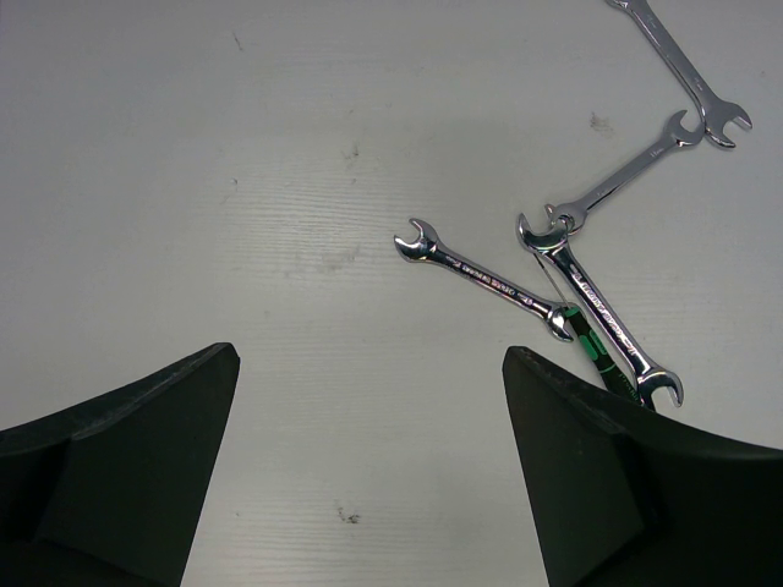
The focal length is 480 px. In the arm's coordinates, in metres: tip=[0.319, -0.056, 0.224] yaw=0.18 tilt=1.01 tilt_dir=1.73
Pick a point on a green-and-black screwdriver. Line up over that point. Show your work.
Green-and-black screwdriver: pixel (596, 347)
Spot straight below the gripper: (371, 360)
Error right in the picture ~ 0.163 m
Error up in the picture ~ 0.009 m
Picture right, in the arm's axes = (cos(yaw), sin(yaw)) = (cos(0.18), sin(0.18)) = (0.984, 0.179)
Picture up, in the arm's axes = (-sin(yaw), cos(yaw)) = (-0.179, 0.984)
Move = error right * picture right + error up * picture up = 0.163 * (0.984, 0.179) + 0.009 * (-0.179, 0.984) = (0.159, 0.038) m
Goal = tip + move = (0.319, -0.056) + (0.159, 0.038) = (0.478, -0.018) m
Distance to move = sqrt(0.159**2 + 0.038**2) = 0.163 m
Already lined up (within 0.02 m)? 0.163 >= 0.02, so no
